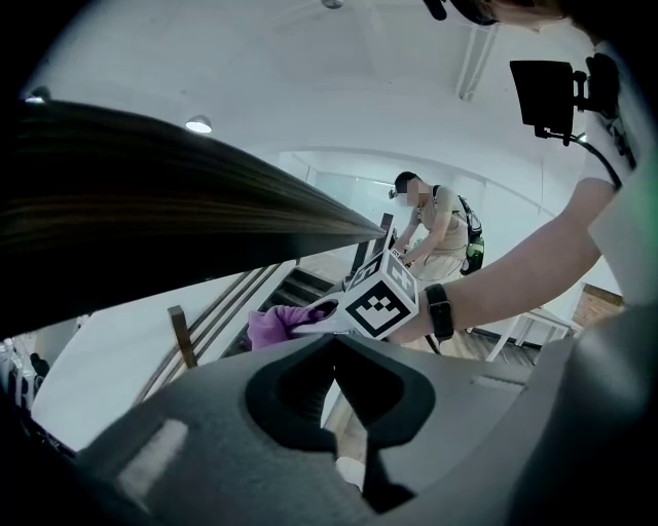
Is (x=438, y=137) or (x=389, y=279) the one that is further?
(x=438, y=137)

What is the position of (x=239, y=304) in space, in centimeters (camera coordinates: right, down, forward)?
(-120.9, 59.5, 182.7)

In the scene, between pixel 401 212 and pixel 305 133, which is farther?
pixel 401 212

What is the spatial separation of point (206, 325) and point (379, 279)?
81.47 inches

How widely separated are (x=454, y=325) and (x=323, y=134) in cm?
292.4

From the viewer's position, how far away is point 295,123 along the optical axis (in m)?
2.28

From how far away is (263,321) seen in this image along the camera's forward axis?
0.22 metres

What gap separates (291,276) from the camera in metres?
2.58

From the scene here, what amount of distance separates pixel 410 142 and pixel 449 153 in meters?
0.56

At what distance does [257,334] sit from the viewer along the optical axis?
208mm

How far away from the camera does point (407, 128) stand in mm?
1684

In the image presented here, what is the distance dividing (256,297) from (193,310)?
89.1cm

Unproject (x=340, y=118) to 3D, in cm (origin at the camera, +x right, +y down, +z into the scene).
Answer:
(15.2, -225.9, 198.6)

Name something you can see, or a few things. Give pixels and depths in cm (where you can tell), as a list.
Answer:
- rail (154, 195)
- cloth (272, 327): 21.9 cm

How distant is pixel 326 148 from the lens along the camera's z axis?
2201 mm

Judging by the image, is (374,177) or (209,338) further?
(374,177)

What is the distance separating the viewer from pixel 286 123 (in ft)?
7.67

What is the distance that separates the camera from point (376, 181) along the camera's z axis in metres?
3.83
